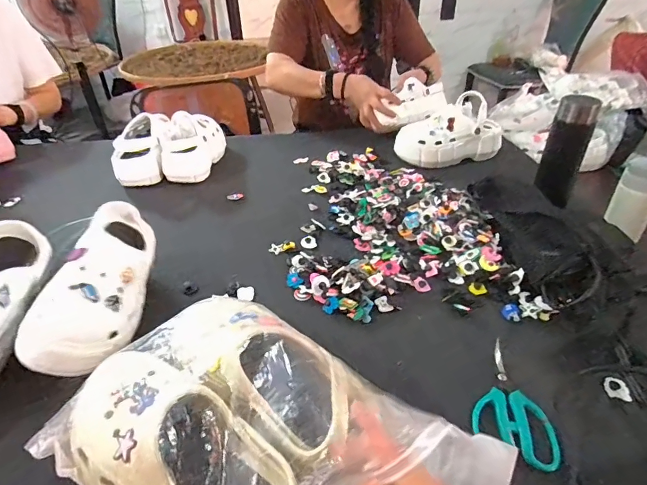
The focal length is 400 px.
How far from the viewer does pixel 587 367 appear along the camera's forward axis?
497 mm

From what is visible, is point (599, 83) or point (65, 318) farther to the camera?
point (599, 83)

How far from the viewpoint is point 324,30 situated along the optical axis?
47.18 inches

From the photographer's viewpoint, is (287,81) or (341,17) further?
(341,17)

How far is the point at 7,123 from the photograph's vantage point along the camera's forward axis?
3.529 ft

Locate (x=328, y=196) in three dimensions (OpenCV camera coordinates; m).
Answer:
(0.010, -0.095, 0.828)

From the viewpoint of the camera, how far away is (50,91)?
1.275 metres

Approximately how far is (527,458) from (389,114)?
0.776m

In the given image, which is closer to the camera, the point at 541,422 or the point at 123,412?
the point at 123,412

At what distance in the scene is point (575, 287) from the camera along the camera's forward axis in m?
0.562

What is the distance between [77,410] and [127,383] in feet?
0.170

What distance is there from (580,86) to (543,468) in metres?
1.341

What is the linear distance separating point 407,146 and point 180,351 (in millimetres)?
697

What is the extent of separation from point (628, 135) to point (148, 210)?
1.235 metres

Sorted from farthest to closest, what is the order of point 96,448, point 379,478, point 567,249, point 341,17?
point 341,17 → point 567,249 → point 96,448 → point 379,478

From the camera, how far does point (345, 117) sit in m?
1.292

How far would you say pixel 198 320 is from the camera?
458 millimetres

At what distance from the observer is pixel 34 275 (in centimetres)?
52.2

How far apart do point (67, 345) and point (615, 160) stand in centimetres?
135.8

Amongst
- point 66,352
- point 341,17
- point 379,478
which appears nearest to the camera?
point 379,478

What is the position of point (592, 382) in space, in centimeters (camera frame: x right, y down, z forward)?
(32.1, 16.7, 48.2)

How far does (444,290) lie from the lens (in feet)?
1.983

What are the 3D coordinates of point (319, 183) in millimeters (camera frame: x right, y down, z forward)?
(-9, -128, 871)
